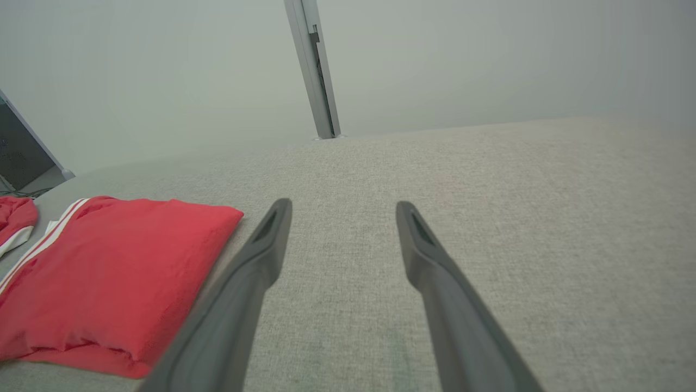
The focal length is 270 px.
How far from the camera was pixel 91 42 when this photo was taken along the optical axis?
648 mm

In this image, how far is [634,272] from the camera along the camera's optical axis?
0.16m

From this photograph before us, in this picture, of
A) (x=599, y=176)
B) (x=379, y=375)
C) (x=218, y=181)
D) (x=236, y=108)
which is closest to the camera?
(x=379, y=375)

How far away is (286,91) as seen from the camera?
66.3 cm

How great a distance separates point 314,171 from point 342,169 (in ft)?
0.12

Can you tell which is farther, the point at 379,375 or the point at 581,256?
the point at 581,256

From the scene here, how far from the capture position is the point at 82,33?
0.64 metres

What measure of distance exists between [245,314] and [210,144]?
82.6cm

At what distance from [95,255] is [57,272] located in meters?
0.03

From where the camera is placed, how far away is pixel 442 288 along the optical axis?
0.07 m

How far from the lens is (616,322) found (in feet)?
0.46

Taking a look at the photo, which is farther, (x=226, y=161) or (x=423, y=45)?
(x=423, y=45)

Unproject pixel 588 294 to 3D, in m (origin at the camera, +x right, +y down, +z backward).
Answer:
(0.147, 0.061, -0.155)

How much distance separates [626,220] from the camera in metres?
0.19

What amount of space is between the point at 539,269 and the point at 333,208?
16.6 cm

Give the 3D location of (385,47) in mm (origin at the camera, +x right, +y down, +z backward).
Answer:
(85, -318, -577)

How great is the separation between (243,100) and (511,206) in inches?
26.27

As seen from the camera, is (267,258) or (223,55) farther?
(223,55)

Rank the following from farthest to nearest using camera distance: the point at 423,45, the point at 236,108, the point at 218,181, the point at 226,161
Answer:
the point at 236,108 > the point at 423,45 > the point at 226,161 > the point at 218,181

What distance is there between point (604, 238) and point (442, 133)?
0.732 ft

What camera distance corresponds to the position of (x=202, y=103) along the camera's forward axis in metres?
0.71

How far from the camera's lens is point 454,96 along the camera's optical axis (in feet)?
2.00

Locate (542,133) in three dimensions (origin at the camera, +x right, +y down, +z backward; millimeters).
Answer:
(243, -74, -323)
